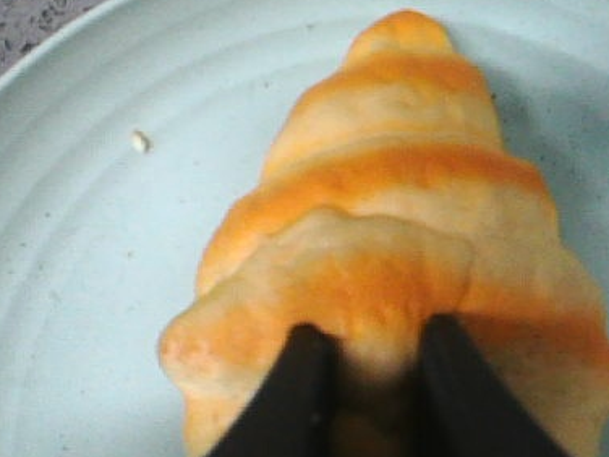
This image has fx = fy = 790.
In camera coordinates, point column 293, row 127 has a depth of 5.7 inches.
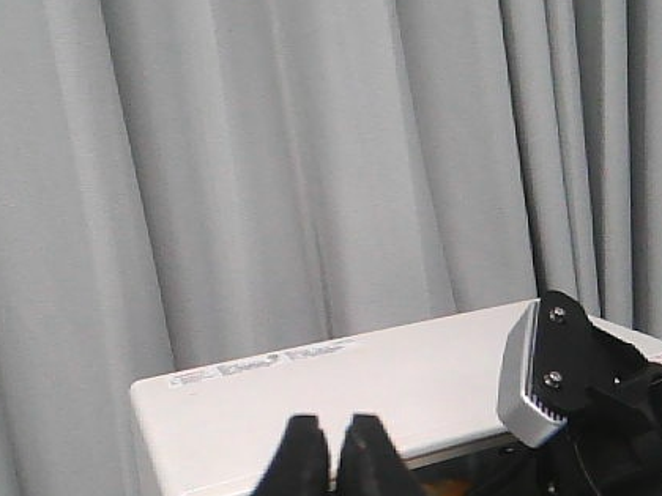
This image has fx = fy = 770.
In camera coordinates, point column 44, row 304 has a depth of 25.8 inches.
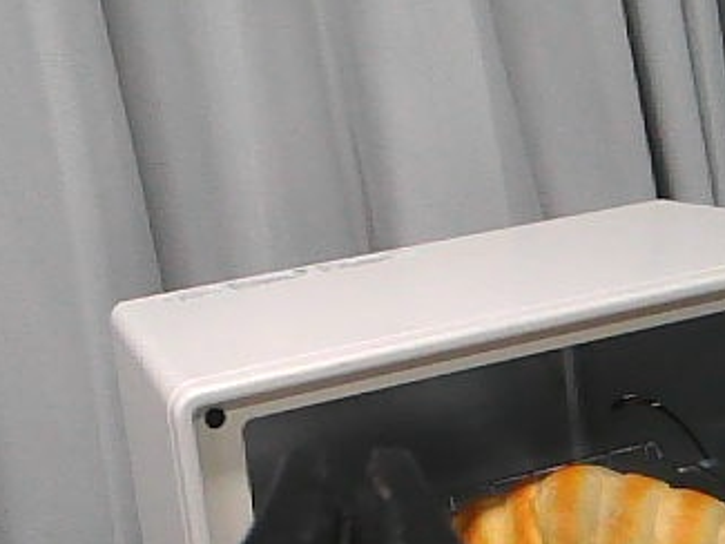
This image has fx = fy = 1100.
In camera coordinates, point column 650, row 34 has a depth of 32.3 inches.
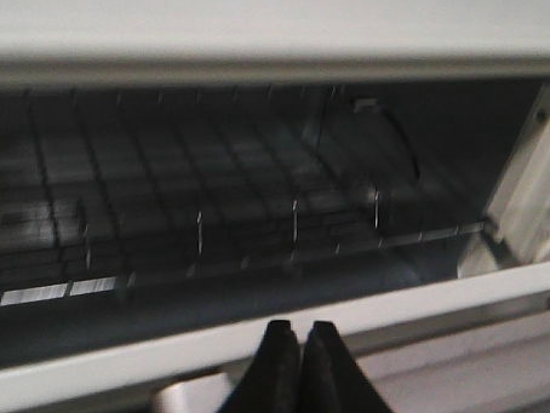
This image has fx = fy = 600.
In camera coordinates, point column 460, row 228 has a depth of 13.0 inches.
